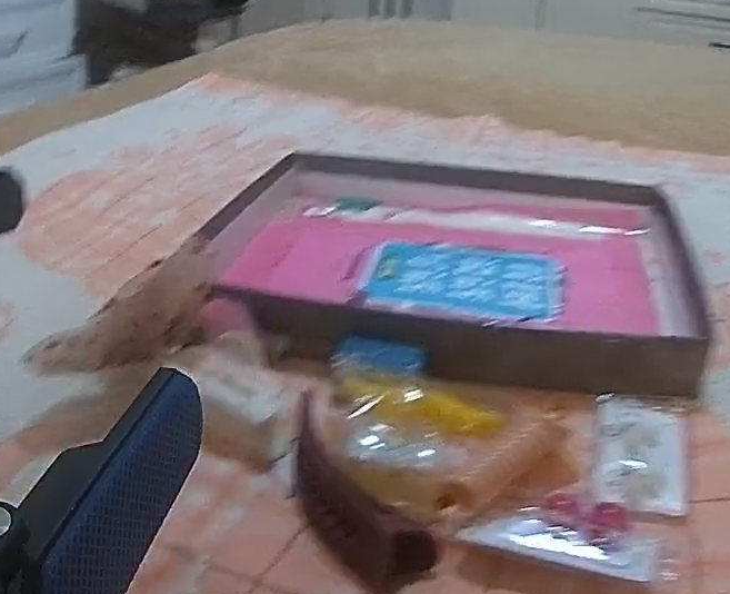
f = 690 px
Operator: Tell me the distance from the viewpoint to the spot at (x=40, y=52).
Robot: The camera is 157.9 centimeters from the spot at (x=40, y=52).
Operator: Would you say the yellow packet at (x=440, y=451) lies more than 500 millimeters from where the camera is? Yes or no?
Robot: no
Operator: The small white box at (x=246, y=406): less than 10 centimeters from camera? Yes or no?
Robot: no
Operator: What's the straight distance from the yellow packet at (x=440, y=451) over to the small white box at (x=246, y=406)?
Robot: ~8.5 centimeters
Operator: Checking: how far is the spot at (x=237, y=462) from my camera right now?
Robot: Maybe 29.3 centimeters.
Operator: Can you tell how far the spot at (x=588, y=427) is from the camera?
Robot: Roughly 31.4 centimeters from the viewpoint.
